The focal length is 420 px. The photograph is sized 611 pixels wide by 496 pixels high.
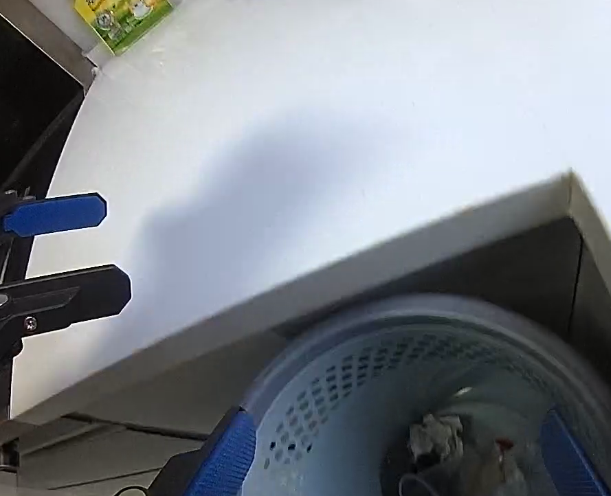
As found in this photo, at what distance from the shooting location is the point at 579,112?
0.161 m

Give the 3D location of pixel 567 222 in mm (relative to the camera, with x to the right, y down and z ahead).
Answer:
(148, -19, 210)

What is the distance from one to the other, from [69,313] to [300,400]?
19.9 cm

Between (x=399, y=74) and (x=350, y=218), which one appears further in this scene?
(x=399, y=74)

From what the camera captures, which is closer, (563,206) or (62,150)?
(563,206)

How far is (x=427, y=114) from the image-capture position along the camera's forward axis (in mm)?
204

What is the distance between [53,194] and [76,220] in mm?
324

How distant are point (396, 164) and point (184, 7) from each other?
0.538 m

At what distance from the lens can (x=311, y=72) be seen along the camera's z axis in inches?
10.76

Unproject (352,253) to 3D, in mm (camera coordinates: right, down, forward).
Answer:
(21, 3, 188)

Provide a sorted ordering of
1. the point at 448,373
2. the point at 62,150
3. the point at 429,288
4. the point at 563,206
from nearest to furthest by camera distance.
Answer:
the point at 563,206 < the point at 429,288 < the point at 448,373 < the point at 62,150

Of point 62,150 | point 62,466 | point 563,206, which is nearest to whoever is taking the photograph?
point 563,206

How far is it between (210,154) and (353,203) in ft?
0.435

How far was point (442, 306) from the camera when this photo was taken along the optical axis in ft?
0.727

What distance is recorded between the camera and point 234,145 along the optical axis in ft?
0.905

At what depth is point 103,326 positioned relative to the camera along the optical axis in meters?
0.271

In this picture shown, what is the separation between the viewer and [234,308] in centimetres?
21.4

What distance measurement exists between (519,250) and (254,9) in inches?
13.91

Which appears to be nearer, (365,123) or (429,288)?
(365,123)

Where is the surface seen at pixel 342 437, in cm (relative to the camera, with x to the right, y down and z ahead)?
(2.8, 16.6, 34.5)

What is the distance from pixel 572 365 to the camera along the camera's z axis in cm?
17.0

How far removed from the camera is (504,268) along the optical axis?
0.827ft

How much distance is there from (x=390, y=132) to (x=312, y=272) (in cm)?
8.2
